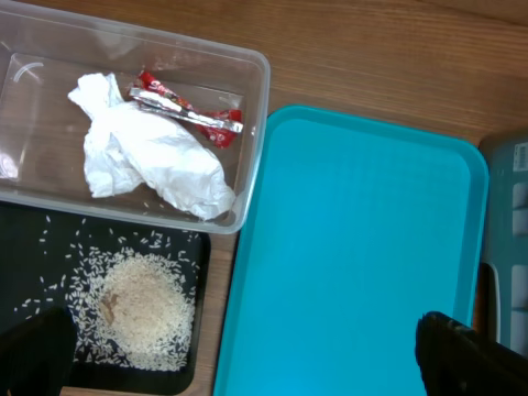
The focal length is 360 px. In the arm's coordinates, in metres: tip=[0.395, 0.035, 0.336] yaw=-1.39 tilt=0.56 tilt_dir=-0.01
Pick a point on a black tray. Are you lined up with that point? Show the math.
Black tray: pixel (6, 262)
Where the gripper would land: (213, 251)
Error right in the image: about -0.237 m
Error up in the image: about -0.014 m
Image right, in the arm's axes = (cos(yaw), sin(yaw)) = (cos(-1.39), sin(-1.39)) = (0.180, -0.984)
Image up, in the arm's axes = (-sin(yaw), cos(yaw)) = (0.984, 0.180)
Move = error right * image right + error up * image up = -0.237 * (0.180, -0.984) + (-0.014) * (0.984, 0.180) = (-0.056, 0.231) m
New position = tip + move = (0.395, 0.035) + (-0.056, 0.231) = (0.339, 0.266) m
Length of the move = sqrt((-0.056)^2 + 0.231^2) = 0.238 m
Lined up (within 0.02 m)? 0.238 >= 0.02, so no
